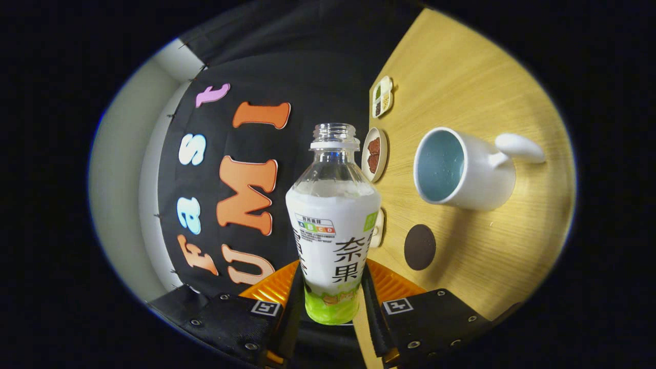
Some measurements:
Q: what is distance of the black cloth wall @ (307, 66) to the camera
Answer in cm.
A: 59.9 cm or so.
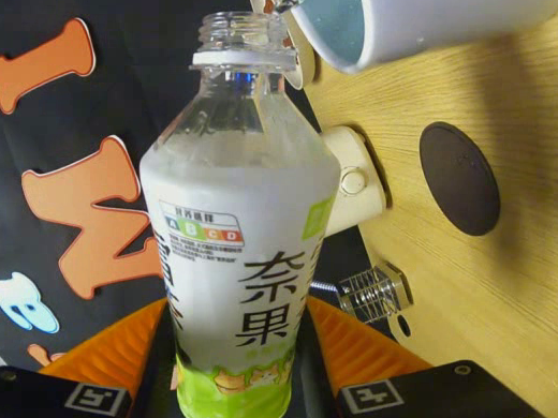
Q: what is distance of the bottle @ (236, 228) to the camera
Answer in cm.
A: 8.3 cm or so.
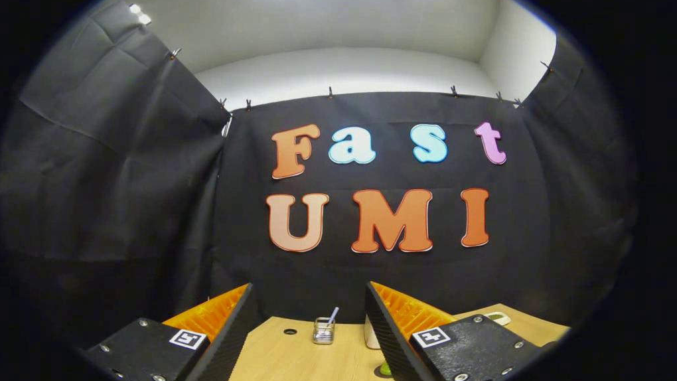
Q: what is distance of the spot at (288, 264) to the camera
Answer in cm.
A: 87.5 cm or so.
